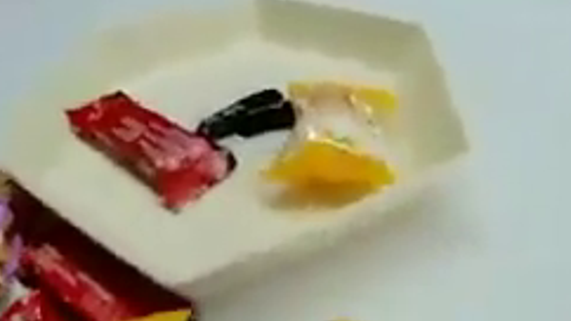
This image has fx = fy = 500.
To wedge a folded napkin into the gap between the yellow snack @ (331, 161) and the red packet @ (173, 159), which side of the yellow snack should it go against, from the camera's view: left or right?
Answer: left
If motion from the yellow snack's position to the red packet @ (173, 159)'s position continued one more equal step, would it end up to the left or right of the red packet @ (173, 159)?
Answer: left
